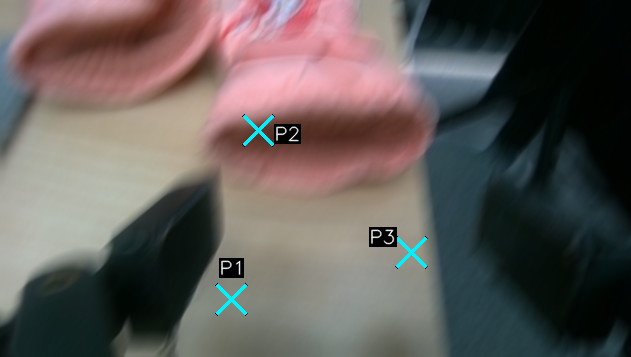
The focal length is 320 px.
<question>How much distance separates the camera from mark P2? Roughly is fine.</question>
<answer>Approximately 6 inches.</answer>
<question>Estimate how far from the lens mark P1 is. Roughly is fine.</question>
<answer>Roughly 5 inches.</answer>
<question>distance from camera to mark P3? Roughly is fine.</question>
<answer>Looks like 6 inches.</answer>
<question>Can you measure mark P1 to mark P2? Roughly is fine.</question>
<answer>Straight line: 3 inches.</answer>
